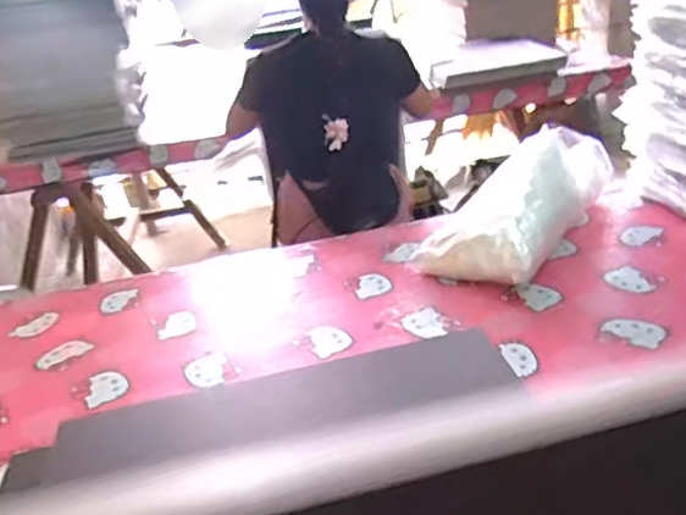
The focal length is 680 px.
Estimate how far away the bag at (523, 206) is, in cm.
116.5
